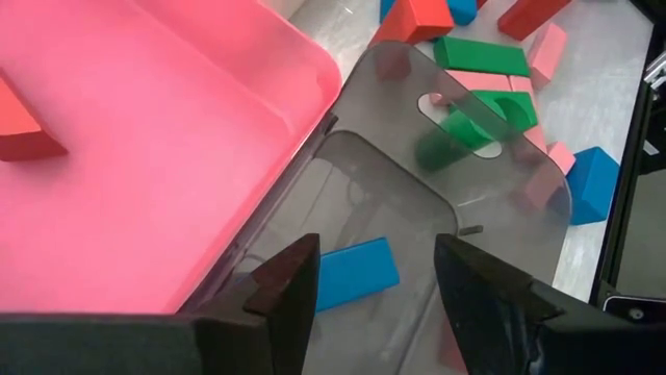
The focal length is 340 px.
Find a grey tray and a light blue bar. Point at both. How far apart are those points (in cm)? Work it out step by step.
Grey tray: at (416, 220), depth ~ 24.2 cm
Light blue bar: at (354, 275), depth ~ 19.3 cm
Difference across the image ~ 5.5 cm
Depth difference = 24.2 - 19.3 = 4.9 cm
Straight-line distance = sqrt(difference across the image**2 + depth difference**2) = sqrt(5.5**2 + 4.9**2) = 7.4 cm
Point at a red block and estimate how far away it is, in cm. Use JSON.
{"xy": [21, 129], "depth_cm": 14.6}
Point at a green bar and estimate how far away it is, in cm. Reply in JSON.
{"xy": [481, 54], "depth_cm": 29.0}
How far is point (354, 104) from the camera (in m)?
0.20
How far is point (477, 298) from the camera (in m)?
0.08
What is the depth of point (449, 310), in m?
0.09
